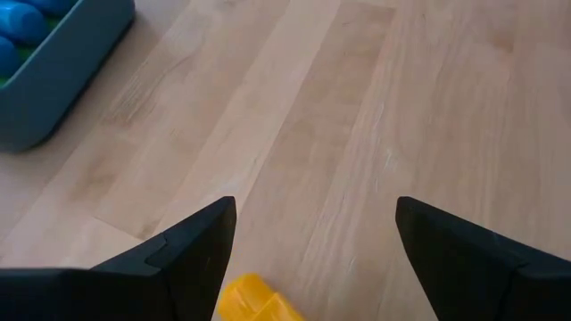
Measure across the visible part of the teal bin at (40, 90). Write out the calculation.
True size ~ 4.4 cm
Opposite edges: (32, 50), (82, 88)
Size in the image = sqrt((82 - 32)**2 + (88 - 50)**2) = 63 px
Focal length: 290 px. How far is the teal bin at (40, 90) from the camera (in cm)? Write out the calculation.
Distance = focal length * true size / size in the image = 290 * 4.4 / 63 = 20.3 cm
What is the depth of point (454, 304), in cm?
7.5
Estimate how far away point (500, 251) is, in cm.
6.3
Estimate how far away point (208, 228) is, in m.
0.080
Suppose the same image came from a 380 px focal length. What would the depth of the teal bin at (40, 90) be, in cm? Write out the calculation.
Distance = focal length * true size / size in the image = 380 * 4.4 / 63 = 26.5 cm
